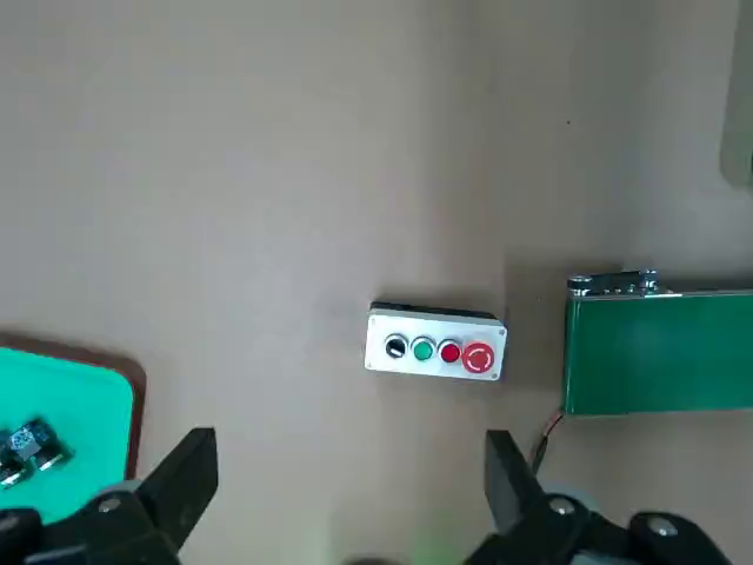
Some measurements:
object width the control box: 8.4 centimeters
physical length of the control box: 17.0 centimeters
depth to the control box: 55.7 centimeters
